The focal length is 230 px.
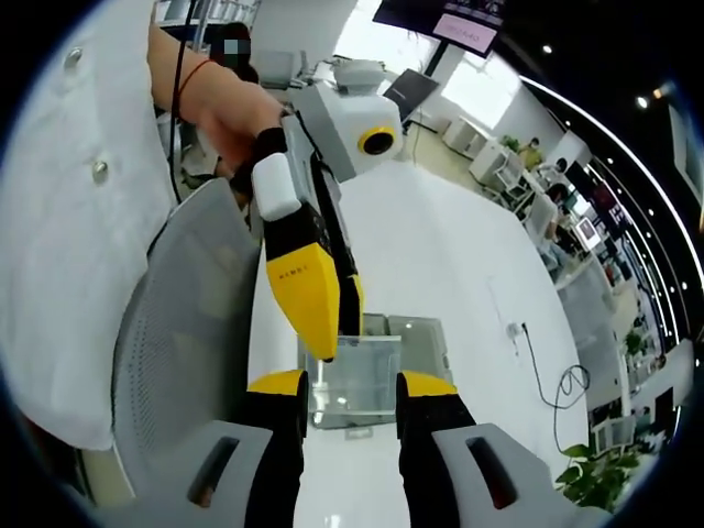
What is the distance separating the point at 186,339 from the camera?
0.672 feet

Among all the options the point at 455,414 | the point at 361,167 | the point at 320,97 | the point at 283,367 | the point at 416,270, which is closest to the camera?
the point at 455,414

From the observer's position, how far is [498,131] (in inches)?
156.54

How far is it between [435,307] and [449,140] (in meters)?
4.79

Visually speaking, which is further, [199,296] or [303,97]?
[199,296]

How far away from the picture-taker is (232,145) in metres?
0.14

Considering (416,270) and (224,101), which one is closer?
(224,101)

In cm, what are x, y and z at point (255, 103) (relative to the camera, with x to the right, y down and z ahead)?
(-6.9, -11.7, 12.4)

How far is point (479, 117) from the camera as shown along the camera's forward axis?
3819mm

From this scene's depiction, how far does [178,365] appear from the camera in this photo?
0.588 ft

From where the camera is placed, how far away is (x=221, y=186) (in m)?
0.26

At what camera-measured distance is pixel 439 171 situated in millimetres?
2938

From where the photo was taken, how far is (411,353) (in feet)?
1.14

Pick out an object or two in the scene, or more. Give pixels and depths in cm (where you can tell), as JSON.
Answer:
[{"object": "clear divider", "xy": [363, 364]}, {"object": "box", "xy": [424, 331], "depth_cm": 38.0}, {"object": "grey mesh chair", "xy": [188, 331]}]

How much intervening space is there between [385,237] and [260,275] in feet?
0.95

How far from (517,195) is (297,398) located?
399.0 centimetres

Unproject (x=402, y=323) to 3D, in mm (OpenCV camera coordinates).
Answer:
(80, 91, 367)

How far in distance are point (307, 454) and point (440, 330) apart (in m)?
0.30
